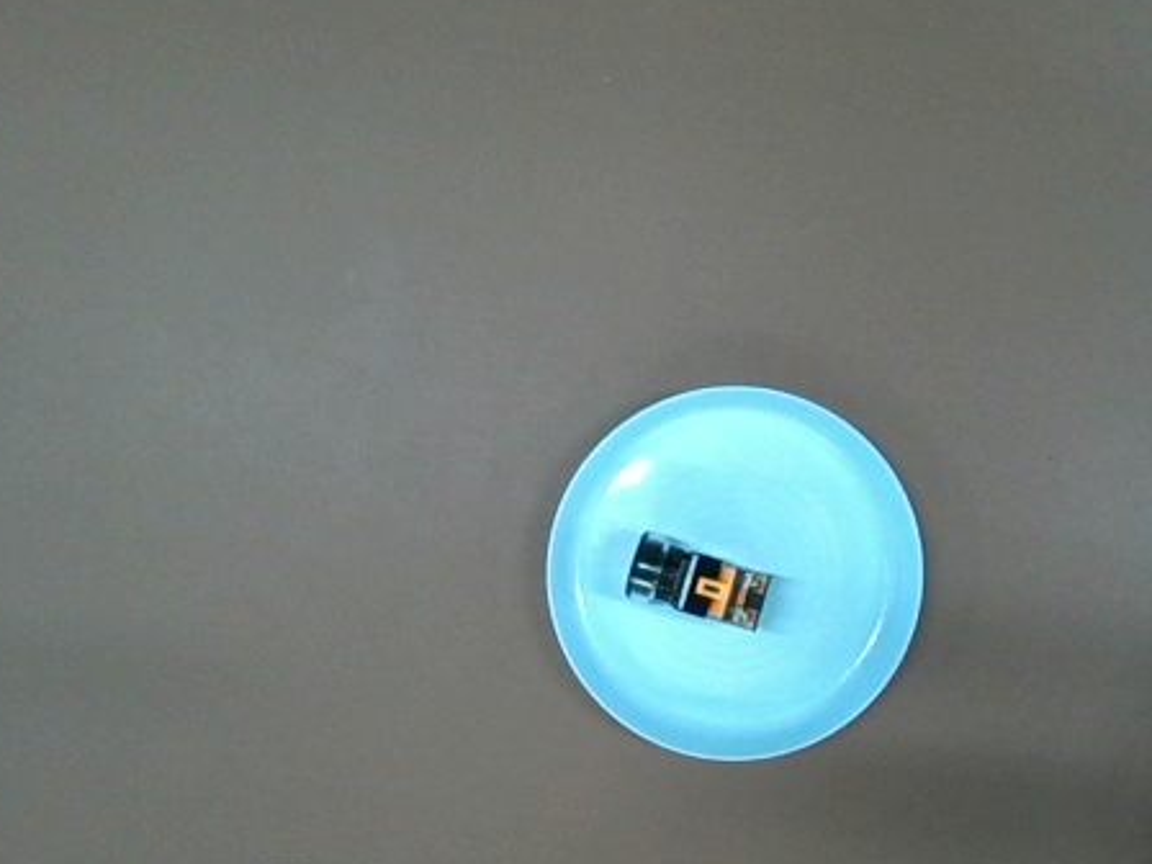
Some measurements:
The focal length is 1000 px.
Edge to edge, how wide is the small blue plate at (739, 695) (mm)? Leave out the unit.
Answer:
187
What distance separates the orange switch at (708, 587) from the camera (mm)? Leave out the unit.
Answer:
474
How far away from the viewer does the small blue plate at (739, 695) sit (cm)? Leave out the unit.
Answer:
51.0
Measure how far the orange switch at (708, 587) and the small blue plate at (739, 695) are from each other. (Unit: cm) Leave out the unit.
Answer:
6.9
